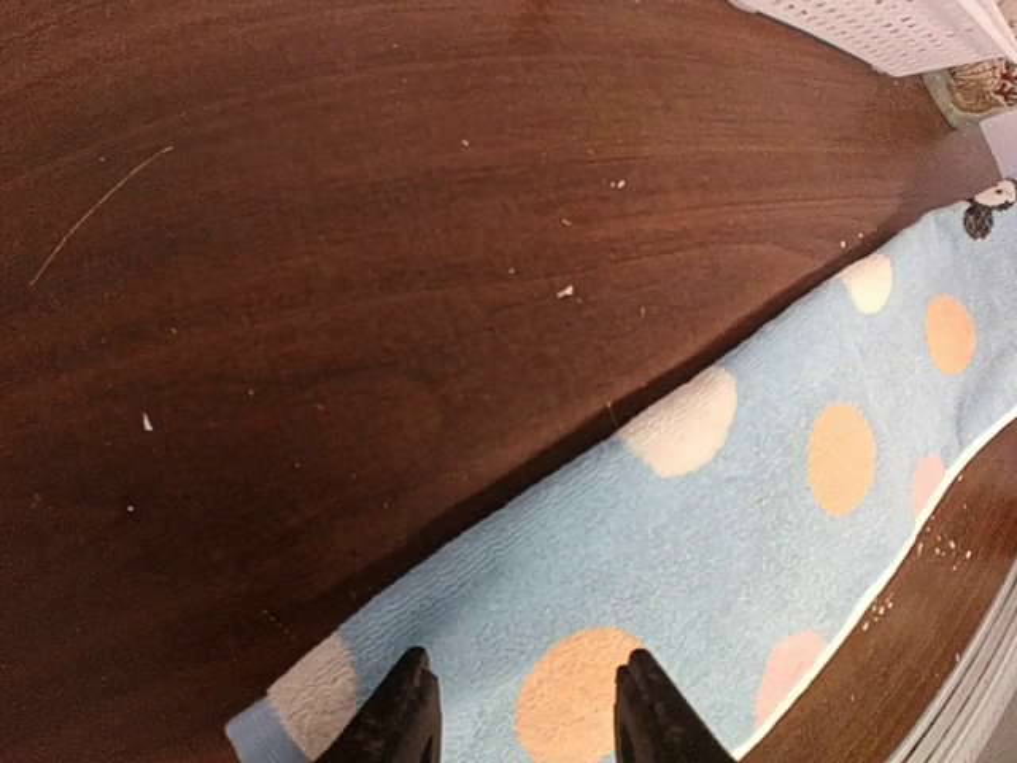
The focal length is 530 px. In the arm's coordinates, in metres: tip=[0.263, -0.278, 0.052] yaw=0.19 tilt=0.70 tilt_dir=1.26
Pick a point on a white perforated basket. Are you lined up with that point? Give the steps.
White perforated basket: pixel (906, 38)
Going straight down, the gripper lands at: (473, 629)
Offset right in the image ≈ 0.242 m
Offset up in the image ≈ 0.291 m
Image right, in the arm's axes = (cos(yaw), sin(yaw)) = (cos(0.19), sin(0.19)) = (0.982, 0.189)
Image up, in the arm's axes = (-sin(yaw), cos(yaw)) = (-0.189, 0.982)
Move = offset right × image right + offset up × image up = 0.242 × (0.982, 0.189) + 0.291 × (-0.189, 0.982) = (0.183, 0.331) m
New position = tip + move = (0.263, -0.278) + (0.183, 0.331) = (0.446, 0.053) m
Distance to move = √(0.183² + 0.331²) = 0.378 m
Lined up (within 0.02 m)? 0.378 ≥ 0.02, so no
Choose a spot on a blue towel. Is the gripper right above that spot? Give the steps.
Blue towel: pixel (725, 536)
Going straight down, the gripper lands at: (473, 629)
Offset right in the image ≈ 0.083 m
Offset up in the image ≈ 0.020 m
Image right, in the arm's axes = (cos(yaw), sin(yaw)) = (cos(0.19), sin(0.19)) = (0.982, 0.189)
Image up, in the arm's axes = (-sin(yaw), cos(yaw)) = (-0.189, 0.982)
Move = offset right × image right + offset up × image up = 0.083 × (0.982, 0.189) + 0.020 × (-0.189, 0.982) = (0.078, 0.035) m
New position = tip + move = (0.263, -0.278) + (0.078, 0.035) = (0.341, -0.243) m
Distance to move = √(0.078² + 0.035²) = 0.085 m
Lined up (within 0.02 m)? 0.085 ≥ 0.02, so no
